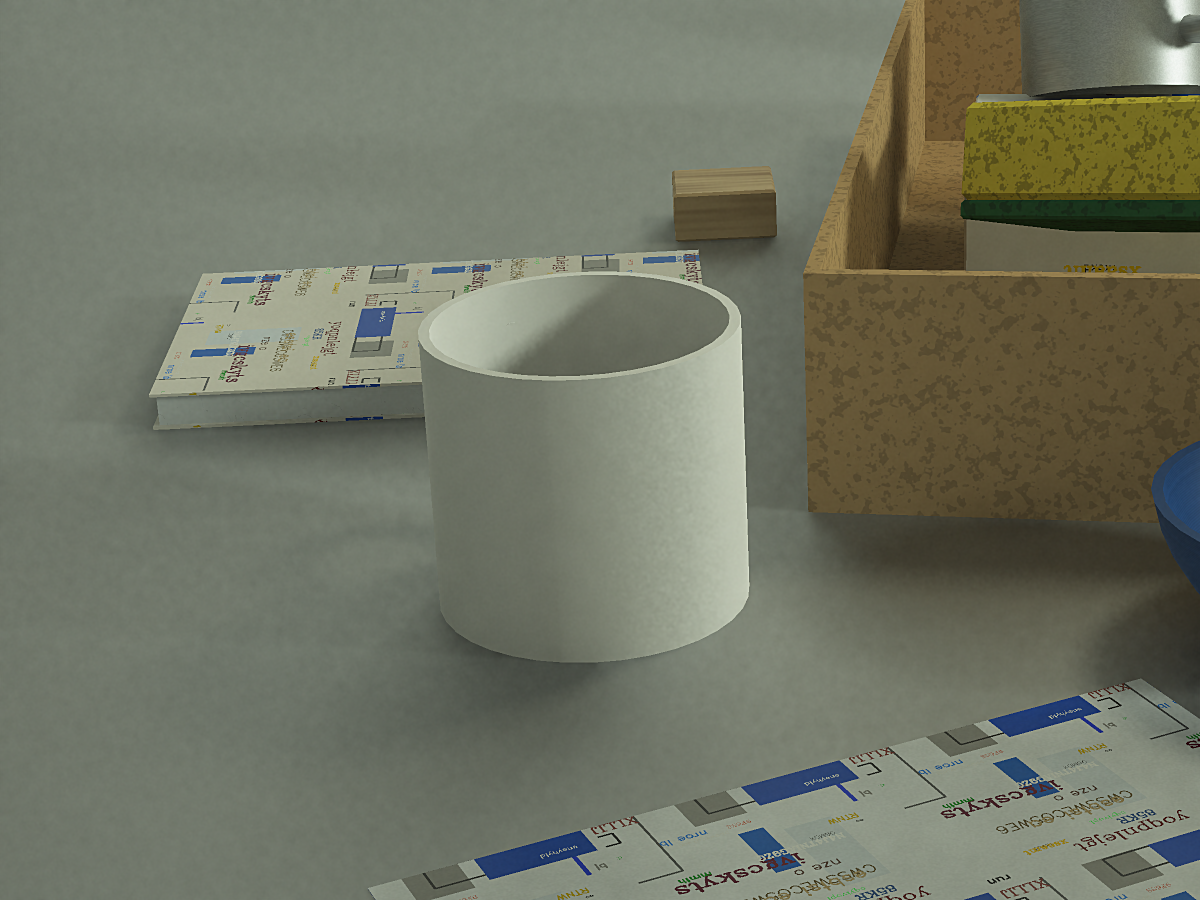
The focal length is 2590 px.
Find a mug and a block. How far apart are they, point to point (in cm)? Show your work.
Mug: at (587, 464), depth ≈ 66.8 cm
Block: at (724, 203), depth ≈ 101.8 cm
Gap across the image ≈ 11.3 cm
Depth gap = 101.8 - 66.8 = 35.0 cm
Distance = sqrt(gap across the image^2 + depth gap^2) = sqrt(11.3^2 + 35.0^2) = 36.8 cm
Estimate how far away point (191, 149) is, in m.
1.190
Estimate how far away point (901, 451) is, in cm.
76.1
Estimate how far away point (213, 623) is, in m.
0.724
